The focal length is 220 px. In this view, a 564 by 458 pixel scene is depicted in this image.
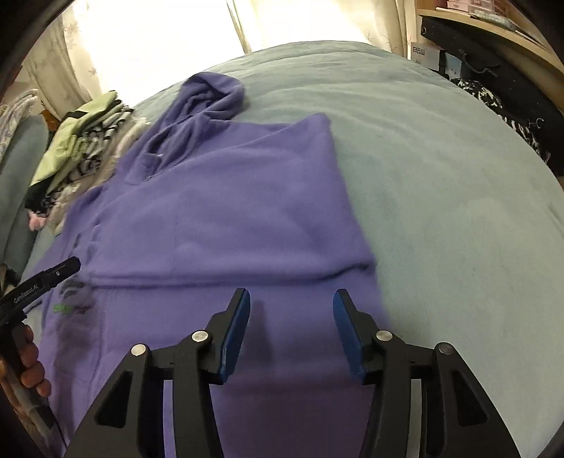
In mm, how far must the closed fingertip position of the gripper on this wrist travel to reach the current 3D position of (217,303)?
56

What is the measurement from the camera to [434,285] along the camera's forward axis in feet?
0.40

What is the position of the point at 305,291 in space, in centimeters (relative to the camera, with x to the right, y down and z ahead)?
(1.2, 3.5, 14.2)

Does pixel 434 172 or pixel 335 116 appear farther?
pixel 335 116

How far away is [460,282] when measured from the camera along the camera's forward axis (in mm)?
117

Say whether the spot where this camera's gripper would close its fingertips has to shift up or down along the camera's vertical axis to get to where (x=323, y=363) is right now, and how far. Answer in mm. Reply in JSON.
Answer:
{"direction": "down", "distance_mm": 41}

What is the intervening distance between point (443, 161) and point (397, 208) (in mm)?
101

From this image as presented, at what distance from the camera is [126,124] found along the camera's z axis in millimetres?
412

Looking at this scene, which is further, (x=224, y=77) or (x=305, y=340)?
(x=224, y=77)

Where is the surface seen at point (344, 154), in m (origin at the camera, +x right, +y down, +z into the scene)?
(0.059, -0.086, 0.204)

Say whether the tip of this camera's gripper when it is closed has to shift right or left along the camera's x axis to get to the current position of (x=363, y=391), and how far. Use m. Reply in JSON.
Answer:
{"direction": "right", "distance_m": 0.045}

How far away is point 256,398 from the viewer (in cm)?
10.8

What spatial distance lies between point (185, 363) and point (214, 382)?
13 millimetres

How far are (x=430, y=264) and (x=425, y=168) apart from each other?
108mm

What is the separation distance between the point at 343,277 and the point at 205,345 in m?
0.10

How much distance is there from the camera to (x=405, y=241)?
143 millimetres

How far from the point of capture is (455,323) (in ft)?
0.34

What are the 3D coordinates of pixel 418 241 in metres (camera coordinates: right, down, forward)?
(0.099, 0.002, 0.141)

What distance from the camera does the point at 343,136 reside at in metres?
0.22

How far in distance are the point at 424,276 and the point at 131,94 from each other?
1799 millimetres

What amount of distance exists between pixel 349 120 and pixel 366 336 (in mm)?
254

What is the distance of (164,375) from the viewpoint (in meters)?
0.06

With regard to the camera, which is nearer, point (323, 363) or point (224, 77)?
point (323, 363)

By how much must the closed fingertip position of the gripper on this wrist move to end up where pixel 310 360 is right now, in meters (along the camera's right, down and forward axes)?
(0.013, 0.039, -0.012)

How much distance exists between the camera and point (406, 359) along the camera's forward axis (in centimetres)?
6.1

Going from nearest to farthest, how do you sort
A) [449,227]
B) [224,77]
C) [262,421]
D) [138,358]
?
[138,358], [262,421], [449,227], [224,77]

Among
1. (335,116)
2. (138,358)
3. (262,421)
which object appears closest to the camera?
(138,358)
